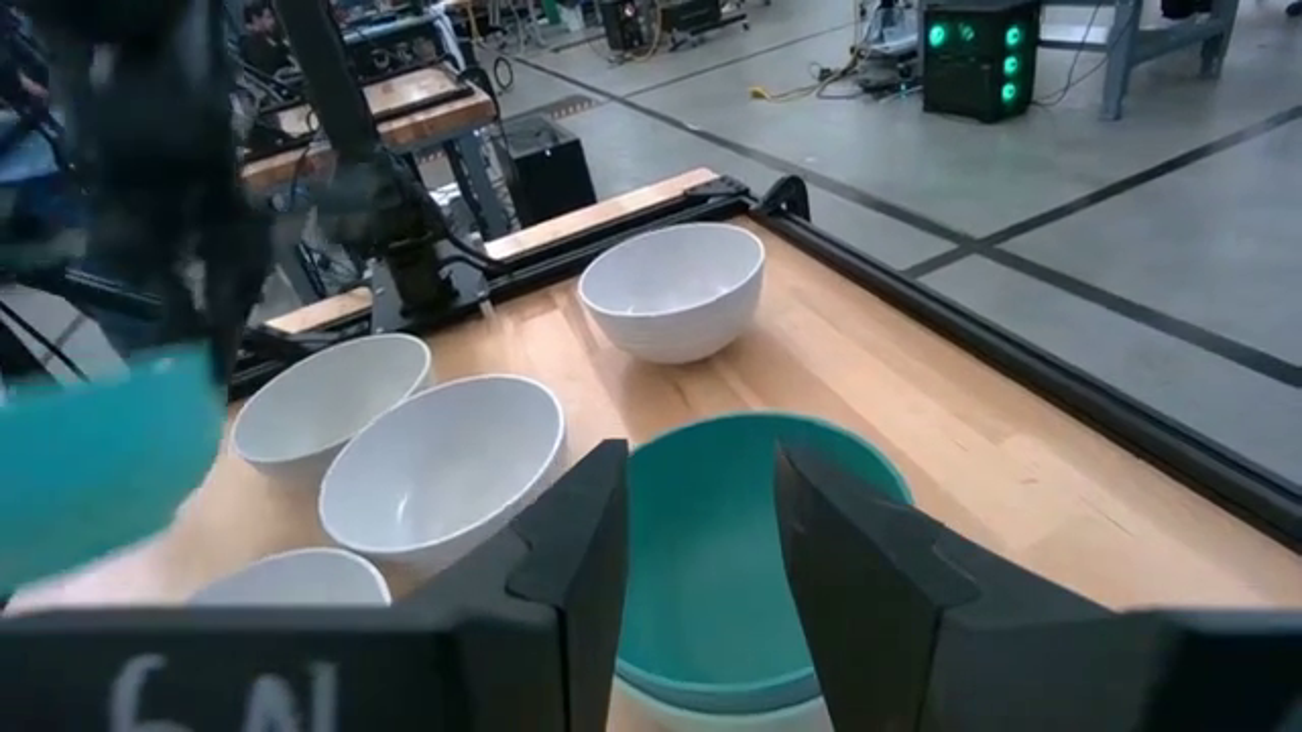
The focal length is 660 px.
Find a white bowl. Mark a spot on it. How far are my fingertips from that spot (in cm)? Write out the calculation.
Where the fingertips would meet: pixel (713, 476), depth ≈ 10.9 cm
White bowl: pixel (672, 287), depth ≈ 60.0 cm
Ahead = object depth - fingertip depth = 60.0 - 10.9 = 49.1 cm
Right of the fingertips ≈ 1.0 cm
Down from the fingertips ≈ -8.9 cm
Total distance = √(ahead² + right² + down²) = √(49.1² + 1.0² + (-8.9)²) = 49.9 cm
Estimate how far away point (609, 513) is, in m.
0.079
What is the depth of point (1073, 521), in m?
0.343
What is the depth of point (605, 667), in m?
0.081
